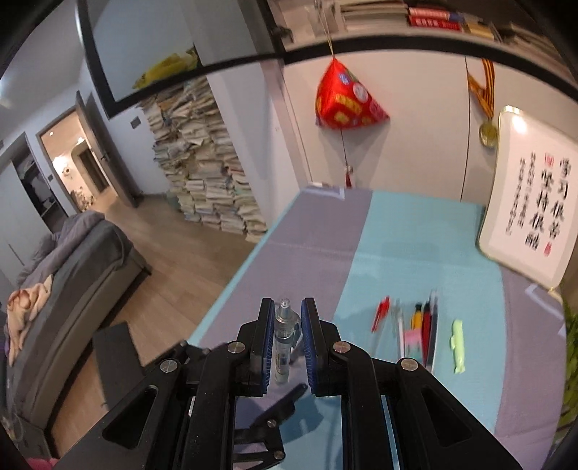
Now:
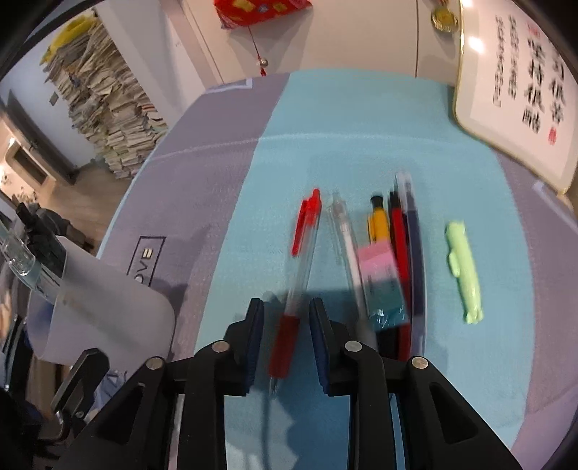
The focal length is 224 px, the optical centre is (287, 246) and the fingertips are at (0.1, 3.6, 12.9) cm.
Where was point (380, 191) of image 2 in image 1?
[421, 301]
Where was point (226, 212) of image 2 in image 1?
[332, 305]
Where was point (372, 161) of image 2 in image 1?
[420, 281]
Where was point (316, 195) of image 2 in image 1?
[387, 300]
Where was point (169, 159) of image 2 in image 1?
[283, 248]
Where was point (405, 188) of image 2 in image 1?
[434, 301]
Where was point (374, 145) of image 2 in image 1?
[423, 270]
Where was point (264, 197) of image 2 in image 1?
[358, 296]
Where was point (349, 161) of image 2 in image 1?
[407, 280]
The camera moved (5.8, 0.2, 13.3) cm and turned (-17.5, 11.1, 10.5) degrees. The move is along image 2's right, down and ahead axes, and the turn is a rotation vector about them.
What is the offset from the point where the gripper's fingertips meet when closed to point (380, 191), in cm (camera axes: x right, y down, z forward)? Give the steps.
Match in image 1: (421, 301)
Lens distortion: too large to triangulate
Estimated depth ≈ 15.1 cm
Right of the camera ≈ 6.8 cm
Down from the camera ≈ -4.1 cm
From the fingertips = (right, down, depth) - fingertips = (6.8, -4.1, 15.1) - (0.1, 3.6, 12.9) = (6.7, -7.7, 2.2) cm
If I closed now, would that point be between the fingertips? no
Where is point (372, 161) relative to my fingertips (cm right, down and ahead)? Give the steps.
Match in image 1: (420, 281)
Lens distortion: too large to triangulate
Estimated depth ≈ 16.5 cm
Right of the camera ≈ 7.0 cm
Down from the camera ≈ -7.1 cm
From the fingertips = (right, down, depth) - fingertips = (7.0, -7.1, 16.5) - (0.1, 3.6, 12.9) = (6.9, -10.7, 3.6) cm
If I closed now, would that point be between the fingertips? no
